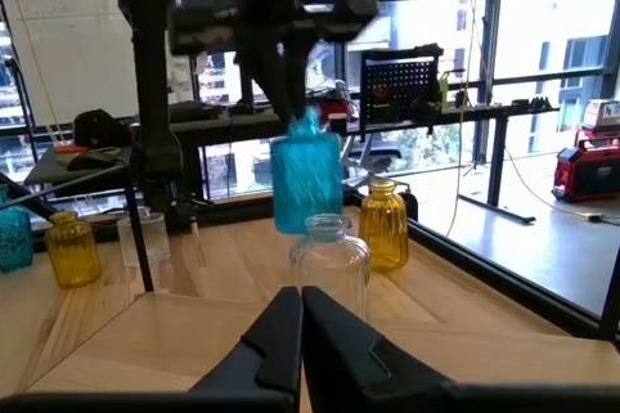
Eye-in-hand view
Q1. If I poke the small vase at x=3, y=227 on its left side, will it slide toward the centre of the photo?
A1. yes

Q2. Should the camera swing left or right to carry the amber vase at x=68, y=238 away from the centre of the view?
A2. right

